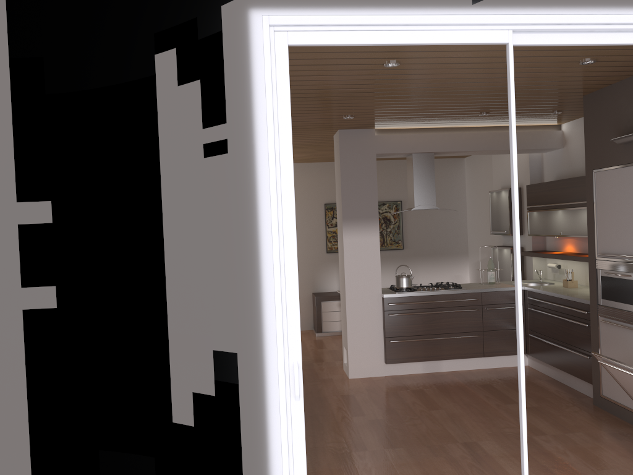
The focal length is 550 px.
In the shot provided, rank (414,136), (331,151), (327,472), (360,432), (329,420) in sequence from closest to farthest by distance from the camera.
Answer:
(327,472) → (360,432) → (329,420) → (414,136) → (331,151)

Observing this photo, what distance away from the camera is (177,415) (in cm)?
238

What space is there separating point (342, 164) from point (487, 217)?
3.36 meters

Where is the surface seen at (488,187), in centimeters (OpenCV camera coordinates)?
(258, -75, 824)

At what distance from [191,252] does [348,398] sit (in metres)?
3.38

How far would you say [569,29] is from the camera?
2.57 meters

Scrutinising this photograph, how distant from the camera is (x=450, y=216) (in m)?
9.09

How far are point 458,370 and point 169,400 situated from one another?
4396 millimetres

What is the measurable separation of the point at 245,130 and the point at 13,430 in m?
1.60

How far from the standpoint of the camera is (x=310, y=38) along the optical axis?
2.44 metres

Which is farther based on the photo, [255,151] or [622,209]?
[622,209]

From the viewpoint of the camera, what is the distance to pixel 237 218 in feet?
7.85

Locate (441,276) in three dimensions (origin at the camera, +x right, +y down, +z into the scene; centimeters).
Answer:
(206, 64, 908)

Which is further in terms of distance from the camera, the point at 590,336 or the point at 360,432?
the point at 590,336

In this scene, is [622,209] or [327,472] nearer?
[327,472]

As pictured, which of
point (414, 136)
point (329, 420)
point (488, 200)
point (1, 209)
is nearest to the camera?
point (1, 209)

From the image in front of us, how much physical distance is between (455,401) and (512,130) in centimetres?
325

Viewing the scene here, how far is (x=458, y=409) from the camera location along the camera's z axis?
4837mm

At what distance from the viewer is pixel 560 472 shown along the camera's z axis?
141 inches

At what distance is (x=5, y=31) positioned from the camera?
89.7 inches

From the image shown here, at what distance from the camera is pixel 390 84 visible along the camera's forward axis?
161 inches

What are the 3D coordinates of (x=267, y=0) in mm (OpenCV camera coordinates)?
(-214, -1034, 2390)

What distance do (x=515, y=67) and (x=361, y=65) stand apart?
3.57ft
